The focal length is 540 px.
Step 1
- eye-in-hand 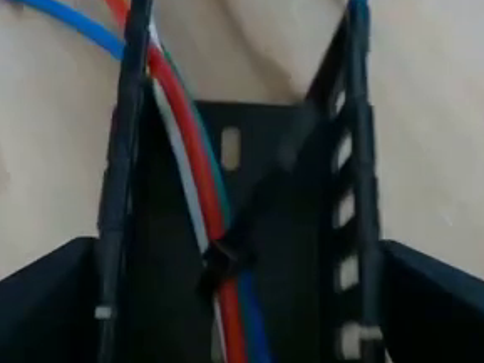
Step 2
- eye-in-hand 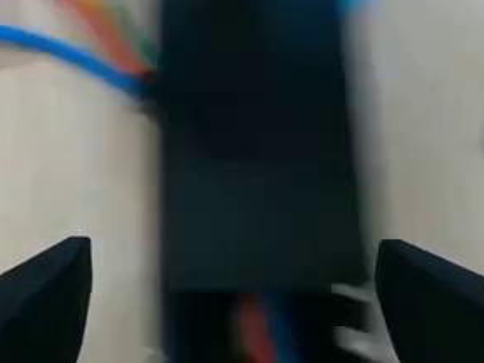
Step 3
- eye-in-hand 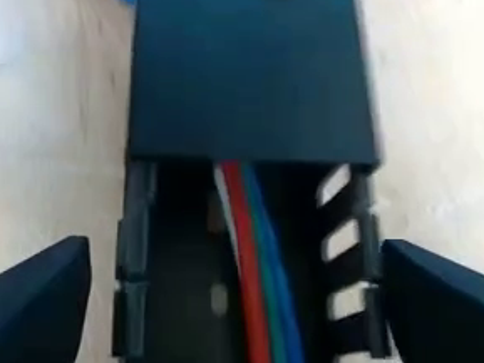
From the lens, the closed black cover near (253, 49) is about 11.6 centimeters away.
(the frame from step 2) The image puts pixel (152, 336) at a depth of 15.8 centimeters.
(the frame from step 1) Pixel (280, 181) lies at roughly 14.1 centimeters from the camera.
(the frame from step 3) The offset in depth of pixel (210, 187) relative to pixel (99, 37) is -2.1 centimeters.
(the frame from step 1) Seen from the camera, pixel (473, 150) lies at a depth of 15.5 centimeters.
